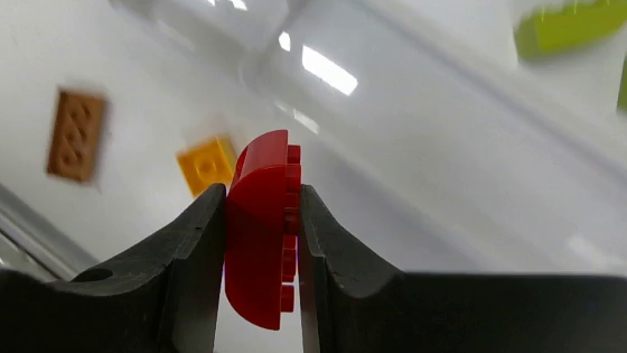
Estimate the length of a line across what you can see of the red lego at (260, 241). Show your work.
Actual size ≈ 6.6 cm
Opposite edges: (257, 323), (266, 133)
Size in pixels = √((266 − 257)² + (323 − 133)²) = 190 px
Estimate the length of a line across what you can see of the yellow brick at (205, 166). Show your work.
Actual size ≈ 3.4 cm
Opposite edges: (185, 176), (234, 154)
Size in pixels = √((234 − 185)² + (176 − 154)²) = 54 px
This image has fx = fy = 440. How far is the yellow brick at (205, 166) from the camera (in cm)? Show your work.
Depth = focal length × actual size / size in pixels = 440 × 3.4 / 54 = 27.7 cm
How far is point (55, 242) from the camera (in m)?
0.326
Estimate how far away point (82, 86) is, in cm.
31.3
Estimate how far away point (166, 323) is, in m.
0.067
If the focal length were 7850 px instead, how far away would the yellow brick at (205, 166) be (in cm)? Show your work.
Depth = focal length × actual size / size in pixels = 7850 × 3.4 / 54 = 494.3 cm
